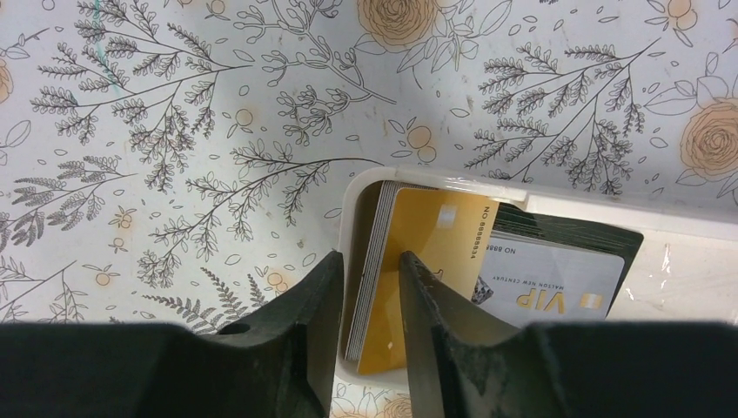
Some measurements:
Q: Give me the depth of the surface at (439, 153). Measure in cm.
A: Maybe 20.2 centimetres.
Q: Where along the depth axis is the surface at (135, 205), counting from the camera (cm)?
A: Around 21.4 centimetres.
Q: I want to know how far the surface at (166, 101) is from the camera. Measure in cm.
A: The surface at (166, 101) sits about 19.9 centimetres away.
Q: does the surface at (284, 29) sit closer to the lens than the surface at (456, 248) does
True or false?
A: false
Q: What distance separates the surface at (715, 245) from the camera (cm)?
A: That's 20.7 centimetres.
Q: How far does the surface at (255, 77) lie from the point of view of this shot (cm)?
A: The camera is 19.4 centimetres from the surface at (255, 77).
